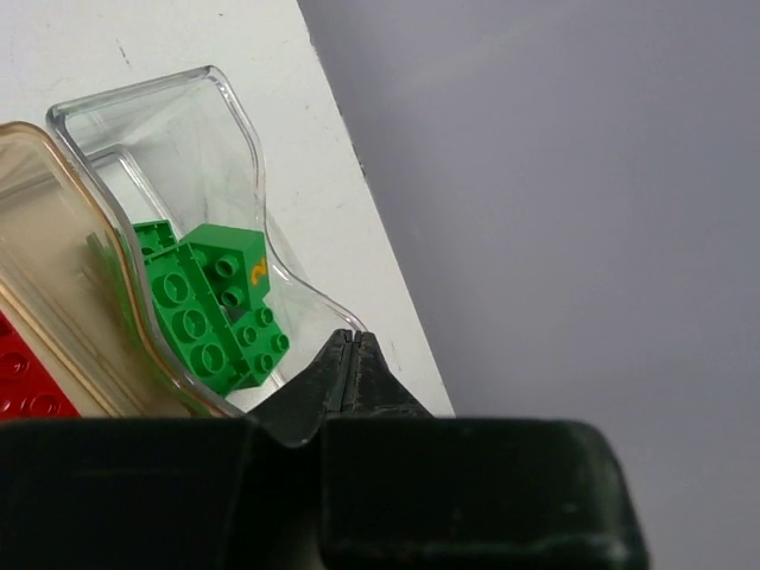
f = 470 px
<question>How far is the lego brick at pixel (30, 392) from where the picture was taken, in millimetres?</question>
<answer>Maybe 143 mm.</answer>
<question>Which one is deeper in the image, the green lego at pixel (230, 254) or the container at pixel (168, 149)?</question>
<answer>The container is farther.</answer>
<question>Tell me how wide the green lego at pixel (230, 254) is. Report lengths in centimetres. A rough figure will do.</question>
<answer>3 cm wide.</answer>
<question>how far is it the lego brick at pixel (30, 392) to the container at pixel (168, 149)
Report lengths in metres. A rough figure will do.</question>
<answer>About 0.13 m, straight-line.</answer>
